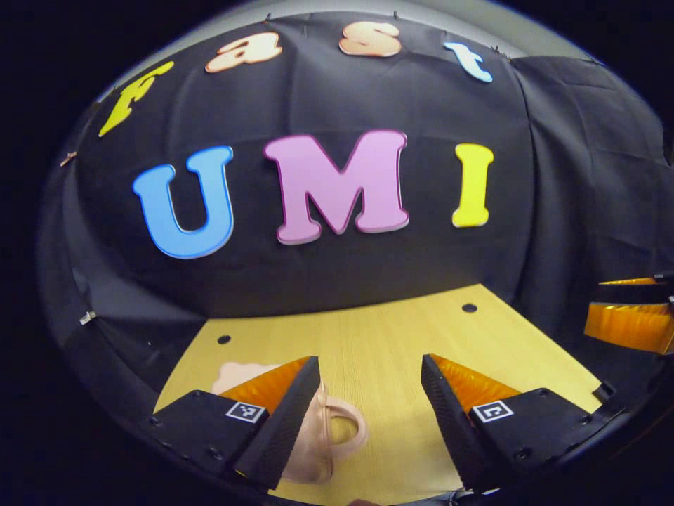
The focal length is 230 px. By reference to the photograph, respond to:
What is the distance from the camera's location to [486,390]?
65 mm

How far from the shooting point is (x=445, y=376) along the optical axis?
87 mm

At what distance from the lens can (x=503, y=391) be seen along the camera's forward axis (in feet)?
0.195

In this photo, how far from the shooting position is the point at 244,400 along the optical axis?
0.074 metres

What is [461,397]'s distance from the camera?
0.066 metres

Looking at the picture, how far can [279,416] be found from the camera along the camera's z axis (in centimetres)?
6.3

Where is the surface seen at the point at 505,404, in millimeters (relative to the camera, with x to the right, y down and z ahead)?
(58, 64, 46)

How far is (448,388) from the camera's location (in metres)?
0.075

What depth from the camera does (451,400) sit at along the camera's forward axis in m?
0.065

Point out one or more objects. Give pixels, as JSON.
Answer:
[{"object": "pale wooden desk", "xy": [385, 337]}, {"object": "looped handle", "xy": [333, 439]}]
